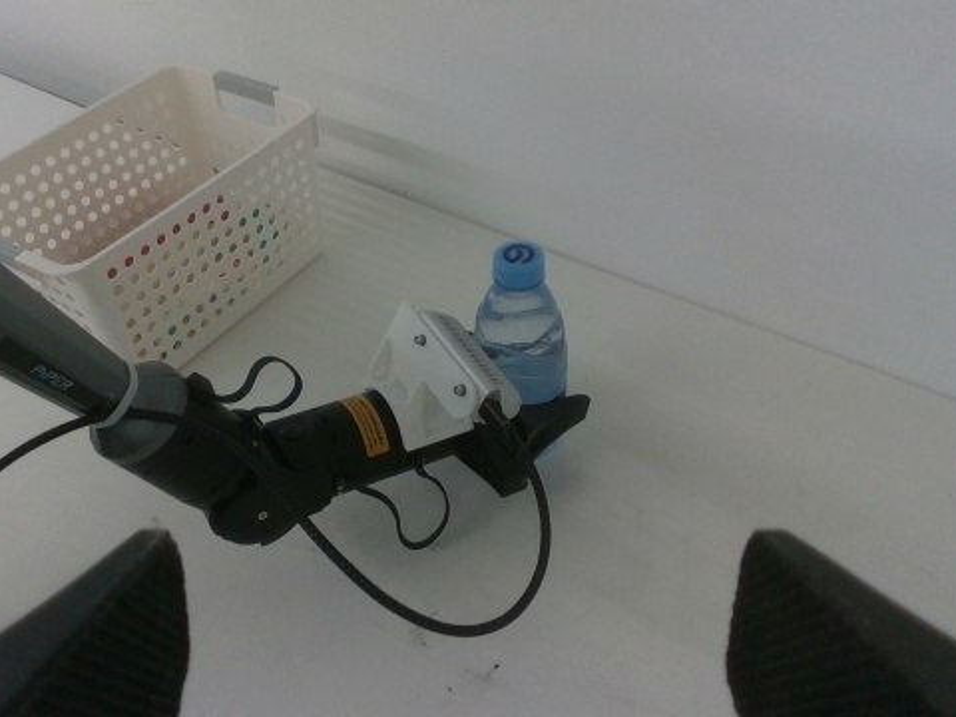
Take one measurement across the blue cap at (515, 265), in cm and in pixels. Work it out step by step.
True size ≈ 3.0 cm
Edges: (492, 265), (544, 265)
Apparent size = 544 − 492 = 52 px
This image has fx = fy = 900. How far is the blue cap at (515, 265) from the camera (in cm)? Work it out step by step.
Distance = focal length × true size ÷ apparent size = 900 × 3.0 ÷ 52 = 51.9 cm
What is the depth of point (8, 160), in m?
0.714
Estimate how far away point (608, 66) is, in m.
0.670
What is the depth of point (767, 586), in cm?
10.7
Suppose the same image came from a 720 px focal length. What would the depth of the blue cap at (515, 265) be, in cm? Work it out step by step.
Distance = focal length × true size ÷ apparent size = 720 × 3.0 ÷ 52 = 41.5 cm
